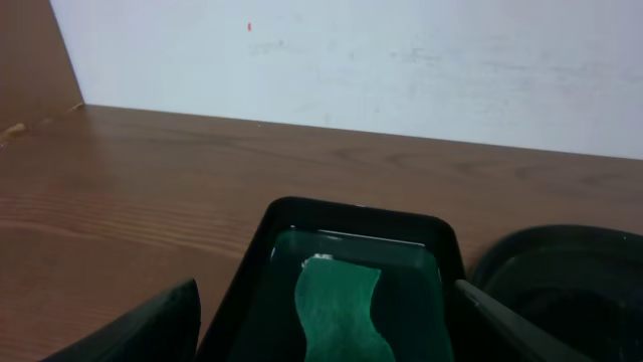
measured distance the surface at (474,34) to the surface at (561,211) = 28.7 centimetres
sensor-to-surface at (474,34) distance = 49.8 centimetres
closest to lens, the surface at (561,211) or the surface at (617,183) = The surface at (561,211)
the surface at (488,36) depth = 49.8 centimetres
